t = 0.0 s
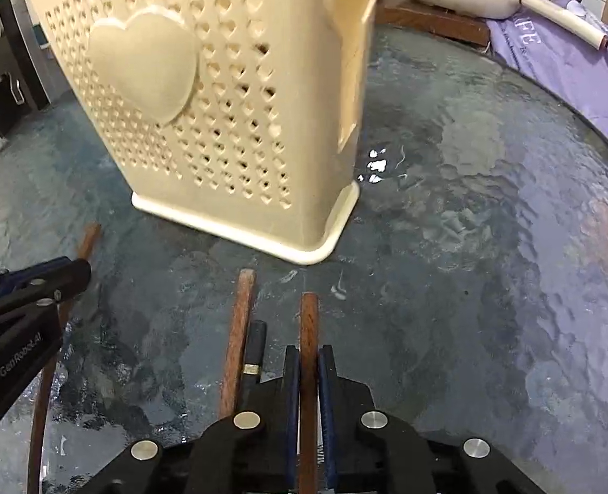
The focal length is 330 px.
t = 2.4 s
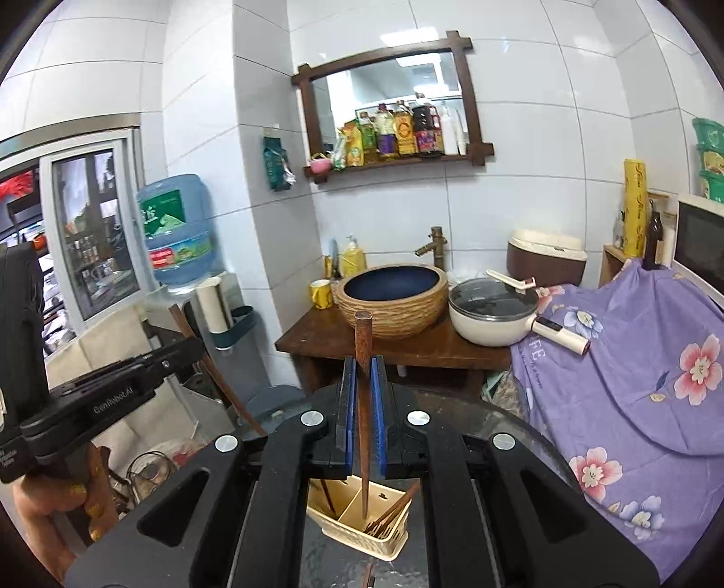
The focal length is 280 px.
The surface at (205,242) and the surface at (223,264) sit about 0.14 m from each other.
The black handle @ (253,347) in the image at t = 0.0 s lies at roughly 0.14 m from the camera.
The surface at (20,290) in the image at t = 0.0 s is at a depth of 0.10 m.
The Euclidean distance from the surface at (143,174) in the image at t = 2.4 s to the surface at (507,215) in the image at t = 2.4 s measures 1.53 m.
